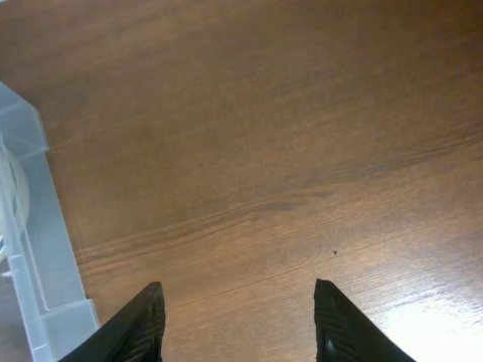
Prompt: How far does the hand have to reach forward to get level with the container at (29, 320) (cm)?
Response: 12.9 cm.

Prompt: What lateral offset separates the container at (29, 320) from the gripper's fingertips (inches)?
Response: Left 6.8 in.

